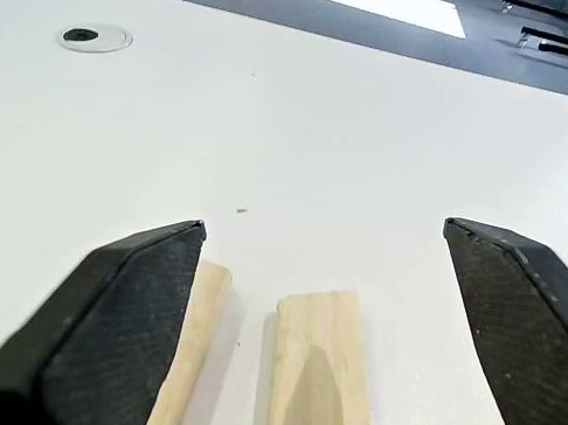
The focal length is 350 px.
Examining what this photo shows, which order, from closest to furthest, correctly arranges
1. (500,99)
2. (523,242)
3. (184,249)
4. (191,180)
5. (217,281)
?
(523,242) < (184,249) < (217,281) < (191,180) < (500,99)

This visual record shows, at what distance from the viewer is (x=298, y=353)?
0.152 metres

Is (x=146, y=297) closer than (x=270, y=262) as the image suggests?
Yes

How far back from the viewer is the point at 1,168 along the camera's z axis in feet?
0.730

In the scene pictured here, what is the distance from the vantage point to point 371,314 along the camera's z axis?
17.8cm

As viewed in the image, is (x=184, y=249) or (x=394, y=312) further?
(x=394, y=312)

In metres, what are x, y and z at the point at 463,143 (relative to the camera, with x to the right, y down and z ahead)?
(0.155, -0.060, 0.293)

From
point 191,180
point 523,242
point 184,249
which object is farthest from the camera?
point 191,180

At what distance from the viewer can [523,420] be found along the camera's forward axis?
6.1 centimetres

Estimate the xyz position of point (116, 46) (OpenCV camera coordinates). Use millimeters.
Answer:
(-149, -150, 334)

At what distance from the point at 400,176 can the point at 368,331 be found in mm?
127

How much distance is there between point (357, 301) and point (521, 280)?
0.118 metres

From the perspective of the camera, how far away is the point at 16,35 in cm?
32.8

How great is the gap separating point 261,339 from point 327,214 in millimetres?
91

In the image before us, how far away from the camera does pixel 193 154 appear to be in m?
0.249

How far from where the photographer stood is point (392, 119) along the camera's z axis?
305 mm

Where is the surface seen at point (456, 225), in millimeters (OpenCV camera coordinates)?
(47, 4, 93)

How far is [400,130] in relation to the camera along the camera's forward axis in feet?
0.972

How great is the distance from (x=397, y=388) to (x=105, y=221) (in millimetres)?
171

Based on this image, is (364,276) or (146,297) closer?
(146,297)

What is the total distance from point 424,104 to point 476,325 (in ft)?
0.965

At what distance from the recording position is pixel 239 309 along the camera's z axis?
6.79 inches

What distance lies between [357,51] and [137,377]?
0.398 meters
